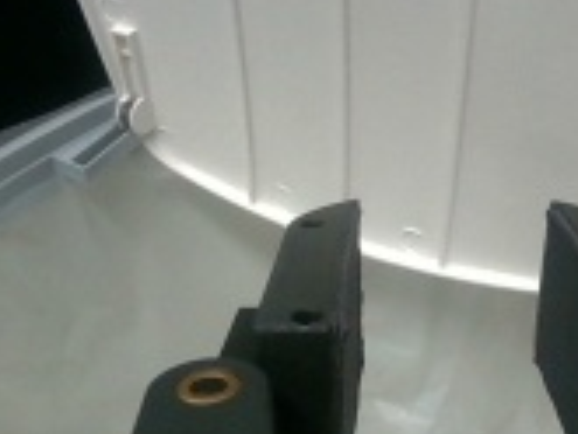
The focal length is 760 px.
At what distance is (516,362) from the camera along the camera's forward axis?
10.20 inches

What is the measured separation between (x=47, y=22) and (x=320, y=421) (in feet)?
5.279

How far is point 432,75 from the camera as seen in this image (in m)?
0.184

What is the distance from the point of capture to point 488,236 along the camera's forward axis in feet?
0.667

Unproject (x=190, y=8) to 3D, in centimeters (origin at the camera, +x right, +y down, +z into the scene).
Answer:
(-2.6, -5.7, 21.4)

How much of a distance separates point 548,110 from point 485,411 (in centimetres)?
14.5

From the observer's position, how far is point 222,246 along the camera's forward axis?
299 mm

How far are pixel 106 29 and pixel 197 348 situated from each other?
0.139 metres

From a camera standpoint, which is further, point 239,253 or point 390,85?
point 239,253

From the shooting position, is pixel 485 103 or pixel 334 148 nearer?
pixel 485 103

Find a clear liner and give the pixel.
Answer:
(162,341)

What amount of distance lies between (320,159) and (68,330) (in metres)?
0.112

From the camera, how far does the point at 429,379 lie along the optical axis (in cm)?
28.9

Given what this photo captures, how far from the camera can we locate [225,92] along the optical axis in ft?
0.742

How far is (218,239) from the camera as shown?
0.297 meters

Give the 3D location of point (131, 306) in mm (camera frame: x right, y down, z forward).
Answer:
(-58, 34, 293)

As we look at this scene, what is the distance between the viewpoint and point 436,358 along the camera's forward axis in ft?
0.928

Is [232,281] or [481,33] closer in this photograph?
[481,33]
